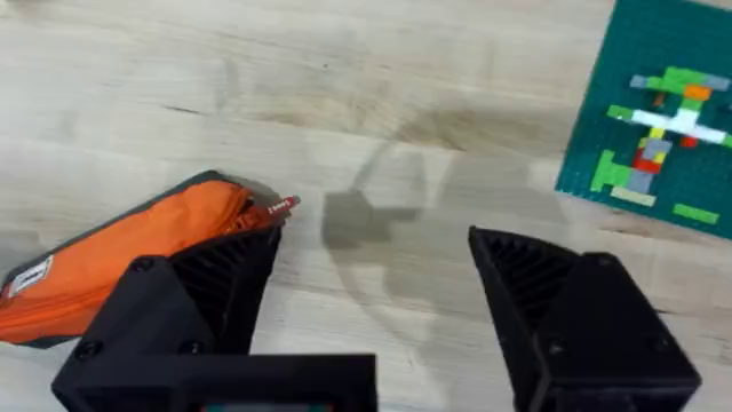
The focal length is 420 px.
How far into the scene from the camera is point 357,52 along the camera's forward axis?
33.6cm

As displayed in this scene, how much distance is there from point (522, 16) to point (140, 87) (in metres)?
0.317

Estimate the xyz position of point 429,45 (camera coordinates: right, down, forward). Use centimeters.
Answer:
(4.6, -12.2, 33.1)

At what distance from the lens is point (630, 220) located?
13.00 inches

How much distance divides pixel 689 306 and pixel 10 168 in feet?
1.919

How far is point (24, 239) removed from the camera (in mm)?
376

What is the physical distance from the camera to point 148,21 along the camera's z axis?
34.8 centimetres

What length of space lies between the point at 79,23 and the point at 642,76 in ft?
1.496

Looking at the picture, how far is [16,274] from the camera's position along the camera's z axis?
0.326 meters

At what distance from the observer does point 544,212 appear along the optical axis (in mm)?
335

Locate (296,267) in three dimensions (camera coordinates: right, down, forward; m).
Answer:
(-0.063, 0.057, 0.357)

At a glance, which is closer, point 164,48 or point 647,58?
point 647,58

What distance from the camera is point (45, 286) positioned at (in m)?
0.305

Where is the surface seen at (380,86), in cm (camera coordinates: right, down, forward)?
(0.8, -9.2, 33.7)

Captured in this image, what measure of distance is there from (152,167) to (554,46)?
1.126 feet

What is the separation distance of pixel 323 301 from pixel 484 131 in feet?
0.639

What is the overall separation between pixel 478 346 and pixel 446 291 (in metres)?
0.054

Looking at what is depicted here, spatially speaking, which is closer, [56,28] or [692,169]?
[692,169]

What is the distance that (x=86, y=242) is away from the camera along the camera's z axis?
321 mm

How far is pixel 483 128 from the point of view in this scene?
333mm
